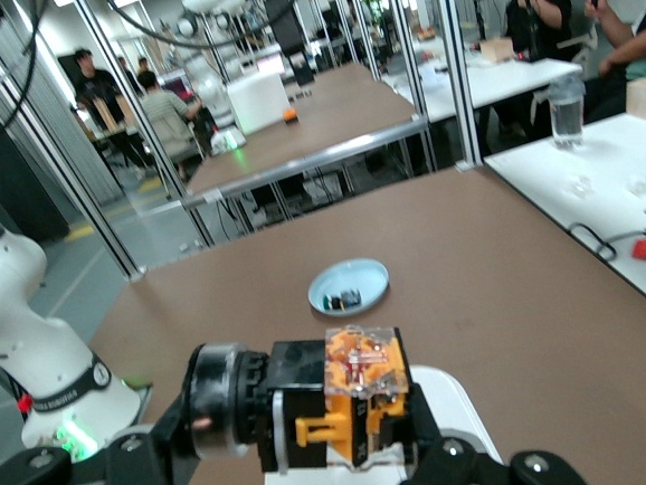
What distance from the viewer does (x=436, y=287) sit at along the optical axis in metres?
0.888

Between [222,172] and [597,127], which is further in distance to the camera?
[222,172]

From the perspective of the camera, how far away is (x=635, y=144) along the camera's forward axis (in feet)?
3.684

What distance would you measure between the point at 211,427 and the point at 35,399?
780 mm

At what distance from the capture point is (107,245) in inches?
54.63

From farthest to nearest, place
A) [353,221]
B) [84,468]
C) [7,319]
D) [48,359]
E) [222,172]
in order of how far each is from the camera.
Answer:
[222,172], [353,221], [48,359], [7,319], [84,468]

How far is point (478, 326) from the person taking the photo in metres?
0.759

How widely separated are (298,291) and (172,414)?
0.916 meters

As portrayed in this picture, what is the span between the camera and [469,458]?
105 mm

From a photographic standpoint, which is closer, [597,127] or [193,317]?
[193,317]

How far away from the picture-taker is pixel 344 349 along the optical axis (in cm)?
13.8

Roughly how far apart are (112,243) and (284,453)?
142.4 centimetres

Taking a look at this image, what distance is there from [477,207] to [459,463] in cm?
108.1

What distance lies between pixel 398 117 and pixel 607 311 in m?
1.520

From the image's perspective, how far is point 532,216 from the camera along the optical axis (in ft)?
3.265

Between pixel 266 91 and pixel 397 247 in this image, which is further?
pixel 266 91

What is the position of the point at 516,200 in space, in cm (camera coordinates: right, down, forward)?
(49.0, -10.6, 107.4)

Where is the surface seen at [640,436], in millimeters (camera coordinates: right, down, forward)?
(395, 241, 519)

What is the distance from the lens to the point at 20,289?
2.102ft

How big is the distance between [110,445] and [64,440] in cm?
79.6

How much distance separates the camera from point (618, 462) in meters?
0.502

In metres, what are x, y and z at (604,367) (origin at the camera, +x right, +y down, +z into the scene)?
(0.411, 0.182, 0.613)

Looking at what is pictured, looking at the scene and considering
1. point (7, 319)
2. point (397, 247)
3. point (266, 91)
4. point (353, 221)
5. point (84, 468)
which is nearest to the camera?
point (84, 468)
